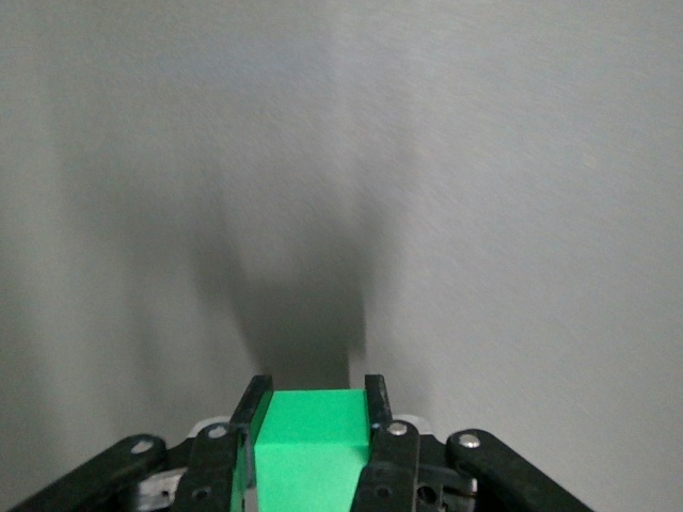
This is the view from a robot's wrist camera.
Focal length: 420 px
Need depth of point [353, 22] from the camera. In cm, please. Answer: 15.2 centimeters
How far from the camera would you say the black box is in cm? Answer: not in the image
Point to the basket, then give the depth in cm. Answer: not in the image
Quick one: depth of the green cube in cm? Answer: 12.1 centimeters
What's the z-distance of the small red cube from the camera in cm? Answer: not in this picture
